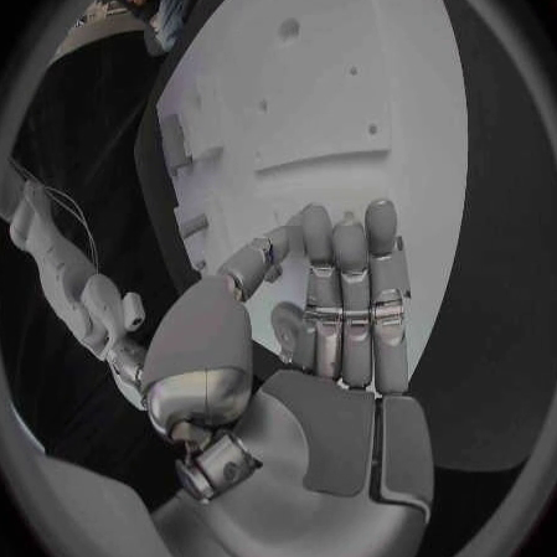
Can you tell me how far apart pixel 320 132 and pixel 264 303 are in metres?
0.175

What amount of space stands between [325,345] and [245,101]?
0.546 ft

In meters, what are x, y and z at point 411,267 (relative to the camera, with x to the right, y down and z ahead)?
(0.096, -0.006, 0.098)

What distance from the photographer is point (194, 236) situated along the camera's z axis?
9.67 inches

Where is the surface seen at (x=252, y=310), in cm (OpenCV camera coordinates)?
(-4.0, 4.0, 25.8)

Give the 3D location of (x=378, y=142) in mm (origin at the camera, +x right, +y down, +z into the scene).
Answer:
(60, -66, 77)

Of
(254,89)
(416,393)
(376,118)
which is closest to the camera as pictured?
(376,118)

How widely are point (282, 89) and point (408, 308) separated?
166 mm

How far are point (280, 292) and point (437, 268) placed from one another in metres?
0.155

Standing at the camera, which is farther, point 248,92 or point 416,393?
point 416,393

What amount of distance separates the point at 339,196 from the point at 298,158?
0.123ft

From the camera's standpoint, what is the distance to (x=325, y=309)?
95 millimetres

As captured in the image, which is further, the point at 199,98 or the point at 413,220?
the point at 199,98

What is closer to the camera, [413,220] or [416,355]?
[413,220]

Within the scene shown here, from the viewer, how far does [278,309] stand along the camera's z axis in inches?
7.73

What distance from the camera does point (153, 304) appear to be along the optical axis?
1077 mm

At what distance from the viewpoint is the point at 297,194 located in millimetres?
122

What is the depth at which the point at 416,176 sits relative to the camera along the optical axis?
7.6 cm

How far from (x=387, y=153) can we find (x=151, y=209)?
1.863ft

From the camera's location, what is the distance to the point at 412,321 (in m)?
0.110

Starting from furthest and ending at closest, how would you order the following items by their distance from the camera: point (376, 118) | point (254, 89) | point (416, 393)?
point (416, 393)
point (254, 89)
point (376, 118)

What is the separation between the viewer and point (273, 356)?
298 mm

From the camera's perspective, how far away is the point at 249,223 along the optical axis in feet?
0.574
